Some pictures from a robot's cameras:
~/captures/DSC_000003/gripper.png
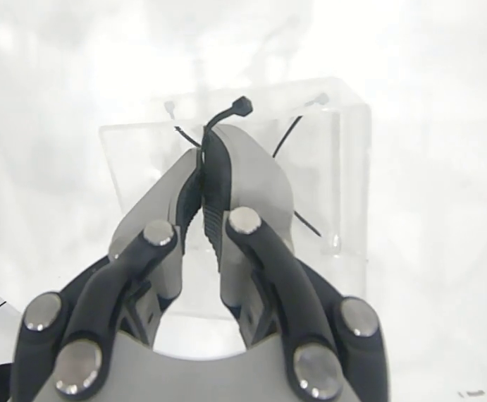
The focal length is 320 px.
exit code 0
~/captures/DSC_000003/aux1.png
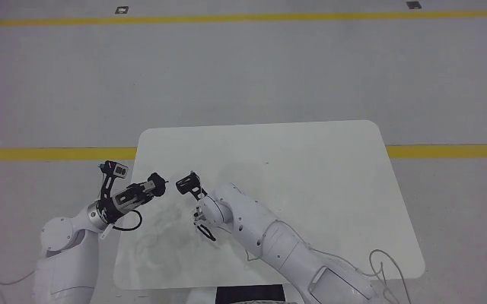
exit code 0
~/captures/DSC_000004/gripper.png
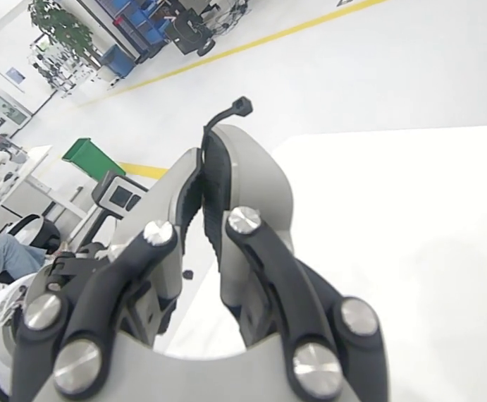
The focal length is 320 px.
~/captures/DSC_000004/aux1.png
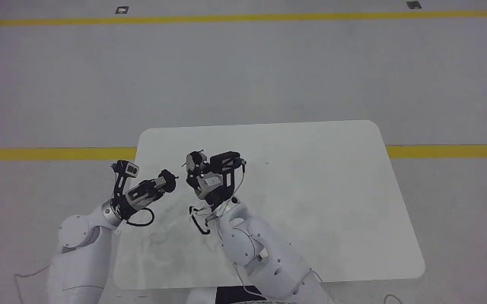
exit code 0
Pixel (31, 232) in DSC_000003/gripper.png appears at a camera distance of 19 centimetres.
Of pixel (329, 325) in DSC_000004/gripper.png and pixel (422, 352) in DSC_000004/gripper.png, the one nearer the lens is pixel (329, 325) in DSC_000004/gripper.png.
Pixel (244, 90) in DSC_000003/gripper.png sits 13 centimetres from the camera.
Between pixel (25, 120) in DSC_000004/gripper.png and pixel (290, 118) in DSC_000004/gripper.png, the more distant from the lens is pixel (25, 120) in DSC_000004/gripper.png.
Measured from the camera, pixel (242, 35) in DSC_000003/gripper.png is 12 centimetres away.
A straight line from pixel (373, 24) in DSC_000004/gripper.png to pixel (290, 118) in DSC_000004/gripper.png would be 77 centimetres long.
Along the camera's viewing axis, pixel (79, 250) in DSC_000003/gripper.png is 20 centimetres out.
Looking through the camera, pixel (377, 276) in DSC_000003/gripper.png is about 17 centimetres away.
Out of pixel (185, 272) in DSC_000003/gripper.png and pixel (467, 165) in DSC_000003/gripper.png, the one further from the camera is pixel (185, 272) in DSC_000003/gripper.png.
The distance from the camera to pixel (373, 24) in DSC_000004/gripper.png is 183 centimetres.
